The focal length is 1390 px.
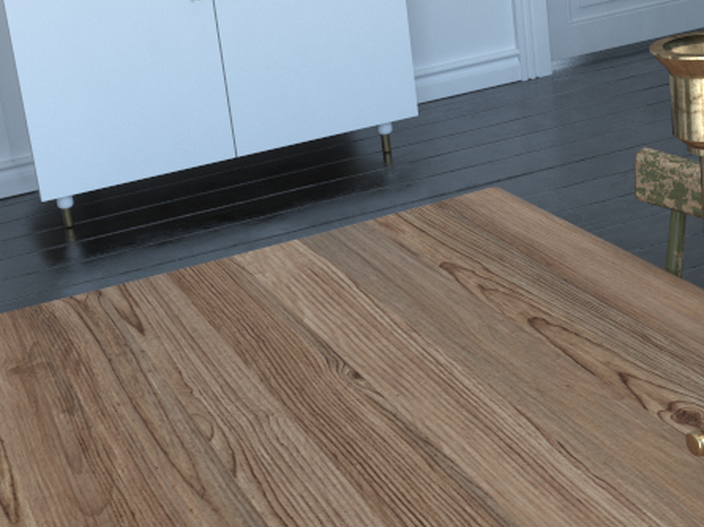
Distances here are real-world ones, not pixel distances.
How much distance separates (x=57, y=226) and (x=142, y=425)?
296 cm

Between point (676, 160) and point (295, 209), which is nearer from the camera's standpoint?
point (676, 160)

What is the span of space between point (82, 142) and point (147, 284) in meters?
2.47

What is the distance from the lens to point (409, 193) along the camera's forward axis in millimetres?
4023

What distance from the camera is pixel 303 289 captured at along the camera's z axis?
1.50 metres

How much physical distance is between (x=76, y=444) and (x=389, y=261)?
1.52 ft

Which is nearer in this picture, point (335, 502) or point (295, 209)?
point (335, 502)

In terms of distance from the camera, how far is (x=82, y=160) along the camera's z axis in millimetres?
3964

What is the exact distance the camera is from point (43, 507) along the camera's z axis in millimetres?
1128

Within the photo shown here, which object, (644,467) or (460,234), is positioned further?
(460,234)

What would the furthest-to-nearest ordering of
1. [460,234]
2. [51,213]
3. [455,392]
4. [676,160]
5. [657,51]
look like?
[51,213], [460,234], [676,160], [455,392], [657,51]

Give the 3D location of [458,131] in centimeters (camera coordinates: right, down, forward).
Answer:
(34, -43, 455)

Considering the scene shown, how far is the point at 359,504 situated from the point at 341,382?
0.21 metres

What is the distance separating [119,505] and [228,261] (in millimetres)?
535

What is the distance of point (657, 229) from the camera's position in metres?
3.54

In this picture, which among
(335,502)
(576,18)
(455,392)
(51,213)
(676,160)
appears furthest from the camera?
(576,18)

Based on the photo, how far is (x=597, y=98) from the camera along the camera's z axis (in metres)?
4.73

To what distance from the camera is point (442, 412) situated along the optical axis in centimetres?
121

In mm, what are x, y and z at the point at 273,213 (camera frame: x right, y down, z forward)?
(-225, -143, 3995)

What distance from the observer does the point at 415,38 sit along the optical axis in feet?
16.0

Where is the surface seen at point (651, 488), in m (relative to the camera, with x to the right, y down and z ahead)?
(0.22, 0.16, 1.07)

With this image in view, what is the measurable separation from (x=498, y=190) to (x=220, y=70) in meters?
2.44

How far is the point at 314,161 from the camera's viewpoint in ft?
14.5
